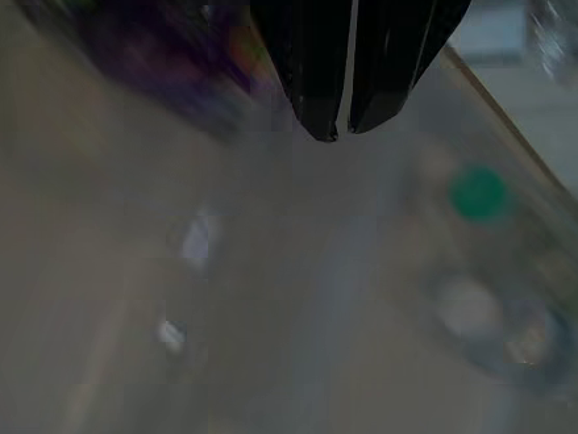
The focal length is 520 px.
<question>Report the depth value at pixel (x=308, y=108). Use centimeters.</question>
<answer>I'd say 8.4 cm.</answer>
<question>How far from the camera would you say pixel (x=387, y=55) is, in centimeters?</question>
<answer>It's about 7.6 cm away.</answer>
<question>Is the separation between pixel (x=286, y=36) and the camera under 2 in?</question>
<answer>no</answer>
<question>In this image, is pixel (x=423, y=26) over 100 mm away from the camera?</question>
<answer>no</answer>
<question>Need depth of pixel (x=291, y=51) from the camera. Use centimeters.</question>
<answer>Looks like 7.8 cm.</answer>
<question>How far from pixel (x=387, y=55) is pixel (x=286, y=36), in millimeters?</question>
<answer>It's about 15 mm.</answer>
